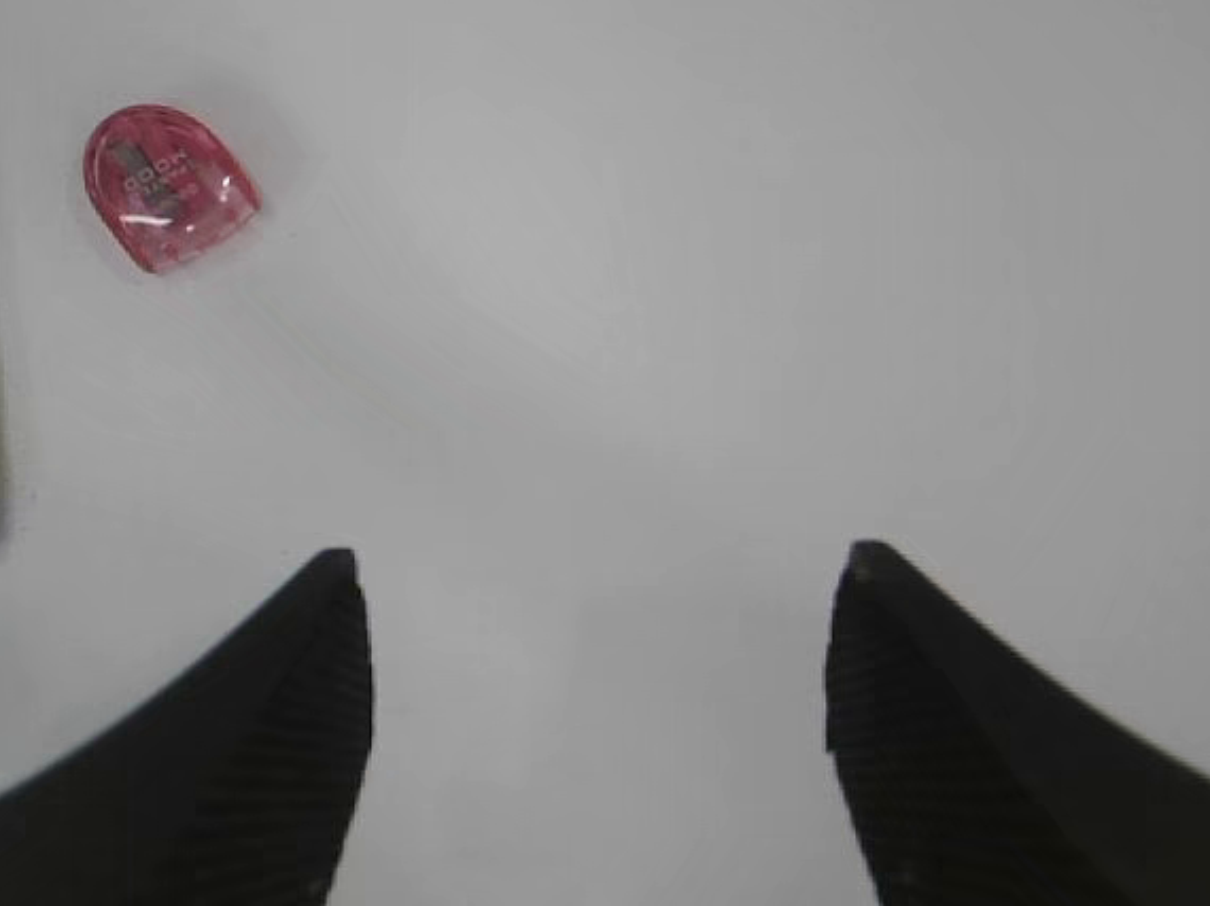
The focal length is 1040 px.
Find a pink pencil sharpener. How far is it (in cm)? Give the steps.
Pixel: (170, 194)
Edges: (105, 222), (219, 141)
Span in pixels = sqrt((219 - 105)^2 + (222 - 141)^2) = 140 px
True span ≈ 3.6 cm
Depth = focal length * true span / span in pixels = 1040 * 3.6 / 140 = 26.7 cm
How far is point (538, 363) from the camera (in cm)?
32.1
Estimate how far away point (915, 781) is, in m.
0.096
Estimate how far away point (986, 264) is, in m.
0.366
